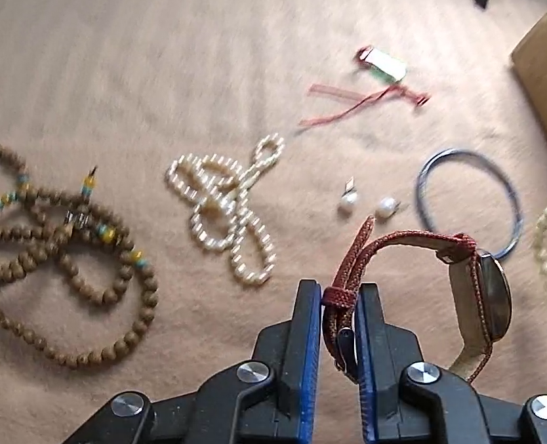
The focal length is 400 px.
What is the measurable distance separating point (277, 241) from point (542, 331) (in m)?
0.157

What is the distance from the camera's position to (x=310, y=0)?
0.260 meters

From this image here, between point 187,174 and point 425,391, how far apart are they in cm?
15.6

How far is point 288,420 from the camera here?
7.2cm

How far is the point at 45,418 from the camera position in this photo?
14.7cm

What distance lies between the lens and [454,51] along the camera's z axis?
260 mm

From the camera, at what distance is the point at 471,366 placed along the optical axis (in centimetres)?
11.4

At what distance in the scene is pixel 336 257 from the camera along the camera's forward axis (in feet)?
0.624

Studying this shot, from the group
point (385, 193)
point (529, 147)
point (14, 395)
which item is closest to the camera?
point (14, 395)

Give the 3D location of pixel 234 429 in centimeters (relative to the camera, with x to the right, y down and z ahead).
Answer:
(-0.8, 3.8, 6.6)

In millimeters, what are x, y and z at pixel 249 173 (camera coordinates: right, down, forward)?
(-12, -24, 200)

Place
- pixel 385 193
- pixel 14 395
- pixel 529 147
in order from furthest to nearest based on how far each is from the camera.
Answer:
pixel 529 147
pixel 385 193
pixel 14 395

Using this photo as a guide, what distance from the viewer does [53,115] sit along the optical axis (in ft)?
0.660

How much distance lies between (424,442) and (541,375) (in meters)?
0.166

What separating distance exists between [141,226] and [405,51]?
8.06 inches

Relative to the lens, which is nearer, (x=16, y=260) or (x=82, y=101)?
(x=16, y=260)

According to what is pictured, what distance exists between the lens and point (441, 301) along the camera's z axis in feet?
0.613

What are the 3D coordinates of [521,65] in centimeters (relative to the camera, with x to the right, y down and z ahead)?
(18.4, -11.8, 24.6)

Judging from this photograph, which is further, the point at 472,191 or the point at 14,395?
the point at 472,191

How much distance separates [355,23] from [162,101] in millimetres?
147

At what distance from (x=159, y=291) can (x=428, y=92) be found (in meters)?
0.200

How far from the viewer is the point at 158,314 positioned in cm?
17.1

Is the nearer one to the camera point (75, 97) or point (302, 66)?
point (75, 97)
